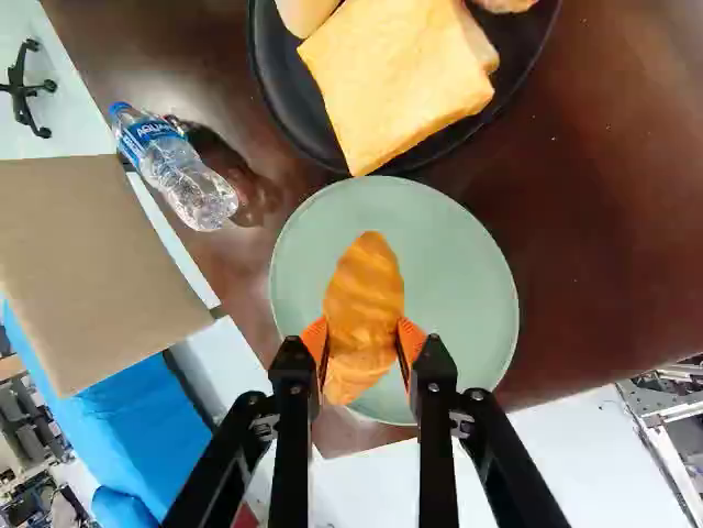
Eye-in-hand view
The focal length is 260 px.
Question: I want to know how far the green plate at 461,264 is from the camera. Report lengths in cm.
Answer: 23.0 cm

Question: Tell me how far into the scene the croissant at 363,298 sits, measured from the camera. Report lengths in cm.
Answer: 16.8 cm

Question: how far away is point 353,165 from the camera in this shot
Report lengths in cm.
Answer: 21.5 cm

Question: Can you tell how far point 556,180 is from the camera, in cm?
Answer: 19.7 cm

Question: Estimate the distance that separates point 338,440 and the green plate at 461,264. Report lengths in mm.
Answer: 290 mm

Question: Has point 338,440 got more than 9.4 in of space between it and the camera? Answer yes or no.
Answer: yes

